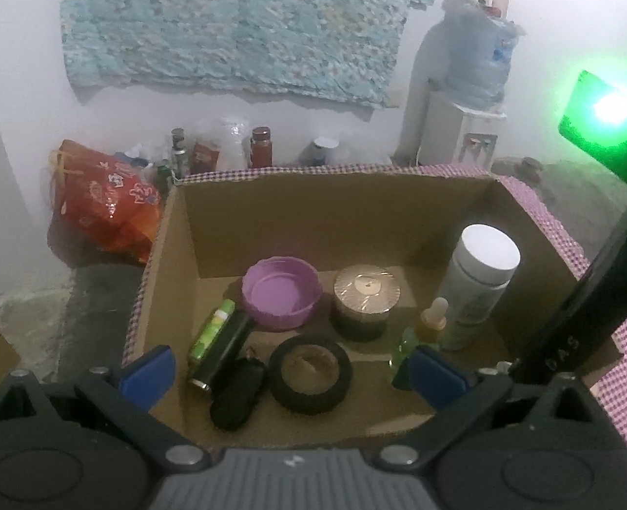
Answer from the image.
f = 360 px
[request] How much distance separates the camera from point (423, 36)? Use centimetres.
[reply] ~127.4 centimetres
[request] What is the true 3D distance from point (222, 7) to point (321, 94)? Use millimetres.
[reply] ~526 millimetres
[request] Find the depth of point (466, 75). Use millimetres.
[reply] ~1248 millimetres
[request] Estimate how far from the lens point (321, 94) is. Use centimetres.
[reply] ~135.3 centimetres
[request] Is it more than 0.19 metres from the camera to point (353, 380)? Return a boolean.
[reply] True
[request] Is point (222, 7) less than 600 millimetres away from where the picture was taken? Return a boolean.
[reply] False
